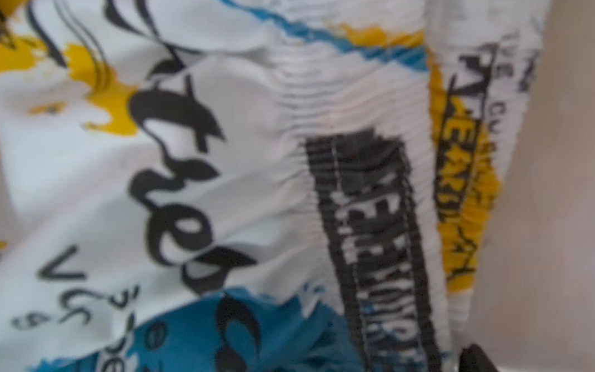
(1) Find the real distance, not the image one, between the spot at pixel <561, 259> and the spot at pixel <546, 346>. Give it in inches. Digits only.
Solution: 1.0
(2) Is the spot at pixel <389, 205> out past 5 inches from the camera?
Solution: no
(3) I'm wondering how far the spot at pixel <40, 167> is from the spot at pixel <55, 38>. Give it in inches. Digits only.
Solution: 0.9
